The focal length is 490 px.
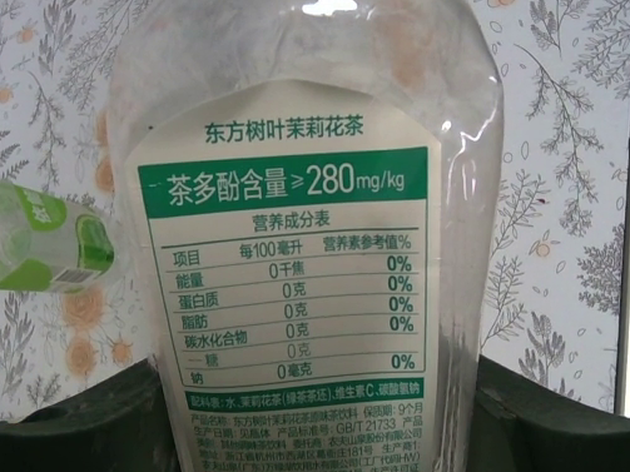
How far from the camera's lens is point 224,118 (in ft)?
0.251

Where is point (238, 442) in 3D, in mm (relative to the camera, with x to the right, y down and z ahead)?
(-14, 37, 87)

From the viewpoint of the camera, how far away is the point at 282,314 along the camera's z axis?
8.3cm

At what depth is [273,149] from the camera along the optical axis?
7.7cm

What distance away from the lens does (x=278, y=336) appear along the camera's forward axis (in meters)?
0.083

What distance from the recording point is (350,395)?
0.086 metres

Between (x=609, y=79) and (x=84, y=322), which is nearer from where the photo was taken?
(x=609, y=79)

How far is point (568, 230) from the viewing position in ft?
0.976

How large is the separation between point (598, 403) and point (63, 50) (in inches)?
19.28

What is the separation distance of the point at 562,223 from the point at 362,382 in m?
0.259

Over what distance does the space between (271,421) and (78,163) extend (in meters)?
0.387

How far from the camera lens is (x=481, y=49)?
32.9cm

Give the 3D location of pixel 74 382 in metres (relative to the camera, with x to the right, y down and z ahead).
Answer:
(-0.189, 0.115, 0.379)

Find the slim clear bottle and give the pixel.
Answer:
(299, 274)

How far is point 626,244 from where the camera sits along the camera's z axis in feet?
0.943

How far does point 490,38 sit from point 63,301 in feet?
1.229

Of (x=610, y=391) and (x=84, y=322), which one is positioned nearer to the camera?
(x=610, y=391)

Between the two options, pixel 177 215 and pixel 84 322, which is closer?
pixel 177 215
